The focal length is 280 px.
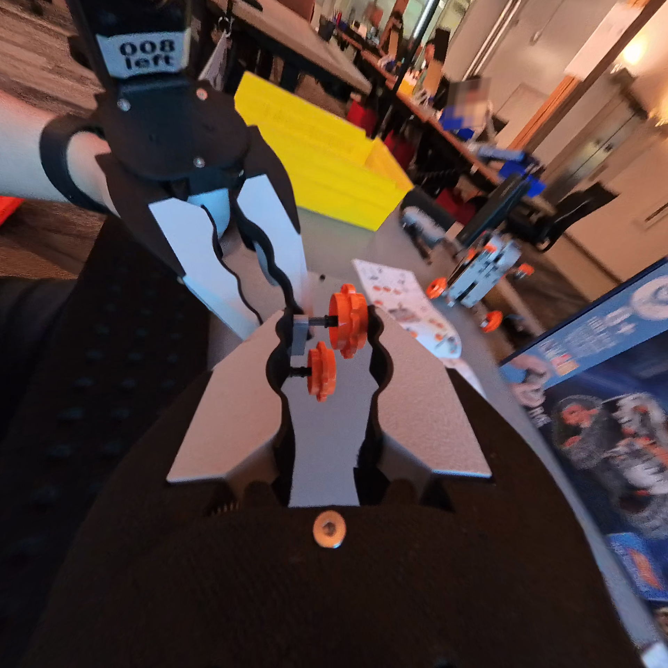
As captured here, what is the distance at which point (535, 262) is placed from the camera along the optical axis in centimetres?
387.2

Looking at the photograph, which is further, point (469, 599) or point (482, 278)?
point (482, 278)

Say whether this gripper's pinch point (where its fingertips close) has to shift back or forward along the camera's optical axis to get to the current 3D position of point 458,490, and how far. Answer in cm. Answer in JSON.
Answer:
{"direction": "back", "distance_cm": 9.3}

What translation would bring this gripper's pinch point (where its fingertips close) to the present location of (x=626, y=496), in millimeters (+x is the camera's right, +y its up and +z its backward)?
(311, -186, -143)

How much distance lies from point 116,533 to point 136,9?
0.570ft

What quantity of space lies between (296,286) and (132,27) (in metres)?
0.125

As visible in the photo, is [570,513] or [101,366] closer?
[570,513]

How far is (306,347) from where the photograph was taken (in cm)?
30.3

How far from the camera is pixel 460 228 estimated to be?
0.817 meters

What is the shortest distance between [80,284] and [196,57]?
1928 millimetres

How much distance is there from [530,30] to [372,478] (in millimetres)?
7856

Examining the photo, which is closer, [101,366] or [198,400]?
[198,400]

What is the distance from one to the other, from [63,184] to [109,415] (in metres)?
0.174

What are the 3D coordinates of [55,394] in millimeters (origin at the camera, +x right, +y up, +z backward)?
(-167, -36, -168)

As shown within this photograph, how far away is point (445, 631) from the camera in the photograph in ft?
0.129

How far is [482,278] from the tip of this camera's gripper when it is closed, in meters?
0.418

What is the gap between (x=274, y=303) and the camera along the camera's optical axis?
0.317 metres

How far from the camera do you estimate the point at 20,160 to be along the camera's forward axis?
0.666 feet

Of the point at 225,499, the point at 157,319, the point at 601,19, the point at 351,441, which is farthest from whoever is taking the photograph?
the point at 601,19

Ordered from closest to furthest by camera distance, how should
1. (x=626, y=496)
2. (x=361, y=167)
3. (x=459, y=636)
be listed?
(x=459, y=636)
(x=626, y=496)
(x=361, y=167)

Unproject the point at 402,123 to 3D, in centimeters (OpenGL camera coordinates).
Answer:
(81.5, 251.2, -334.2)

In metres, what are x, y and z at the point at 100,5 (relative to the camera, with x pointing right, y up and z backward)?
(-0.084, 0.118, -0.101)

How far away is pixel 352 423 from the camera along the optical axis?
26.7 centimetres

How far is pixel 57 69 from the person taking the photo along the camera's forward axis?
1.684m

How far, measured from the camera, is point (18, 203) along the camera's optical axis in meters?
0.967

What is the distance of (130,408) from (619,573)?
0.486 metres

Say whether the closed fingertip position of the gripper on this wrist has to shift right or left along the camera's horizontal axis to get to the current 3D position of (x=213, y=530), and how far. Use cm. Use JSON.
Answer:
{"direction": "left", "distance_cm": 2.0}
